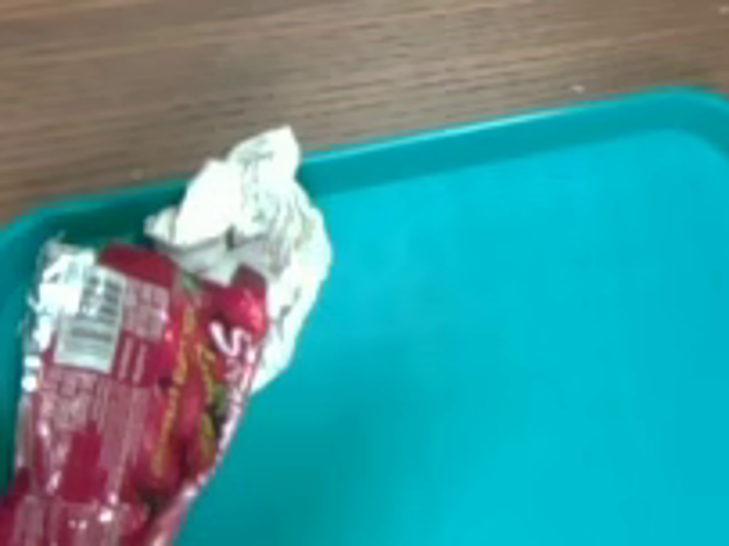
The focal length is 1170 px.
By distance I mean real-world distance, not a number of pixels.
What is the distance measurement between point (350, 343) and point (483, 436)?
0.058m

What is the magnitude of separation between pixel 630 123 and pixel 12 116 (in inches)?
8.50

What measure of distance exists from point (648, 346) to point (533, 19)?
0.428 feet

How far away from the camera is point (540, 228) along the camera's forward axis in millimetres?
426

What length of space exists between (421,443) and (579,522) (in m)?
0.065

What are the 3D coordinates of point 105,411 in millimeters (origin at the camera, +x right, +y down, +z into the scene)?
(-76, 41, 380)

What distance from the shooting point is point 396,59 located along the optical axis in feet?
1.403

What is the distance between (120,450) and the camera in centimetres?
37.8

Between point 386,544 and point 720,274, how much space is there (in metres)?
0.157

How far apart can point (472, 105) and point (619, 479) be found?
5.79 inches

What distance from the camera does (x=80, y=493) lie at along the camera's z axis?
1.239 ft

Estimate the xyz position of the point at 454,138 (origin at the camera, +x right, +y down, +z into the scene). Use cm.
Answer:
(3.3, -4.8, 41.2)

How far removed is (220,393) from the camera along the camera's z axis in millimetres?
376

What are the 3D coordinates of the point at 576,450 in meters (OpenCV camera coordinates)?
(0.078, 0.064, 0.423)

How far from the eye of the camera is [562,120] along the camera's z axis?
16.46 inches

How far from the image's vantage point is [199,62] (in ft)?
1.379

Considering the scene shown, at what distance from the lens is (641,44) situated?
1.437 ft

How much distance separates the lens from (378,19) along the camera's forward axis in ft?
1.404
